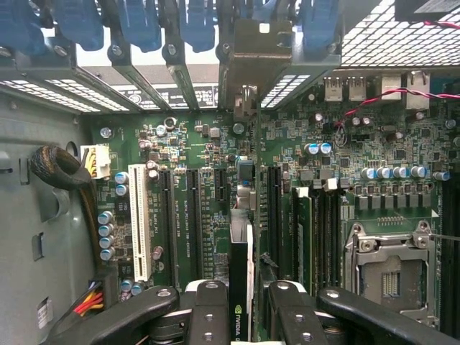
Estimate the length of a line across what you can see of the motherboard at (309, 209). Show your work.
Actual size ≈ 27.2 cm
Opposite edges: (100, 224), (442, 201)
Size in pixels = √((442 − 100)² + (224 − 201)²) = 343 px
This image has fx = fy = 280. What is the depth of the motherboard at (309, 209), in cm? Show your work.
Depth = focal length × actual size ÷ size in pixels = 280 × 27.2 ÷ 343 = 22.2 cm
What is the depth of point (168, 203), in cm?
21.6
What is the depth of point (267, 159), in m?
0.22
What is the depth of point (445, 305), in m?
0.23
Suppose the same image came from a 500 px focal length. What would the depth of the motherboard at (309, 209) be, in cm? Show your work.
Depth = focal length × actual size ÷ size in pixels = 500 × 27.2 ÷ 343 = 39.7 cm
